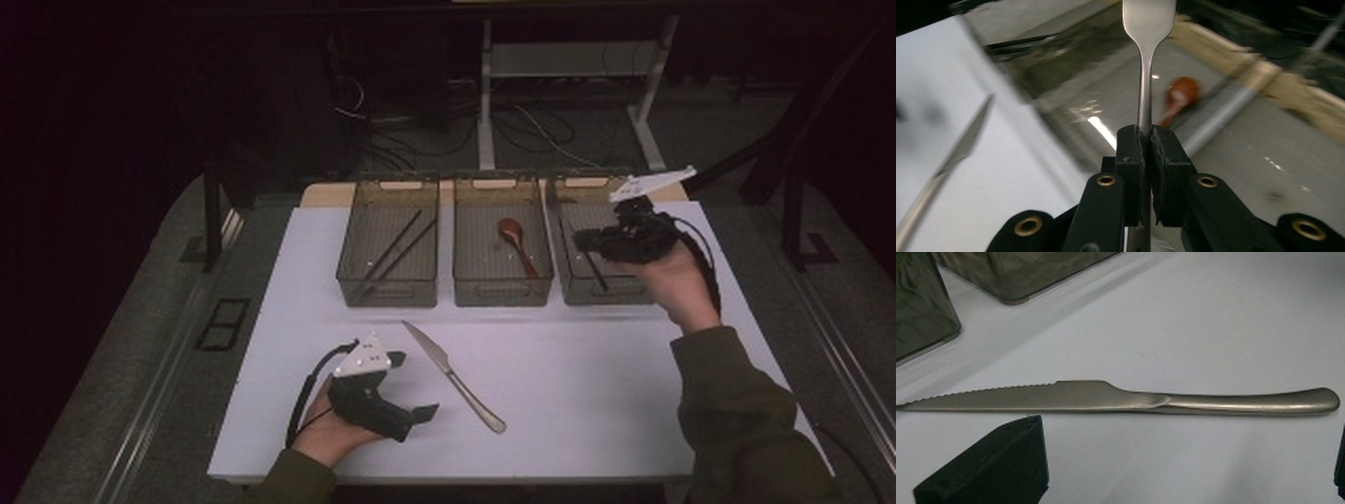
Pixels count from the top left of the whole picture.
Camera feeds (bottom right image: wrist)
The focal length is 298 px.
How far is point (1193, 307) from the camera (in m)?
0.23
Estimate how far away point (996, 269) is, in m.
0.18
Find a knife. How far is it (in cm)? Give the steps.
Pixel: (1134, 400)
Opposite edges: (944, 395), (1340, 400)
Span in the image = √((1340 - 944)² + (400 - 395)²) = 396 px
Physical span ≈ 21.7 cm
Distance = focal length · physical span / span in the image = 298 · 21.7 / 396 = 16.3 cm
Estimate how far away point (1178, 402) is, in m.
0.16
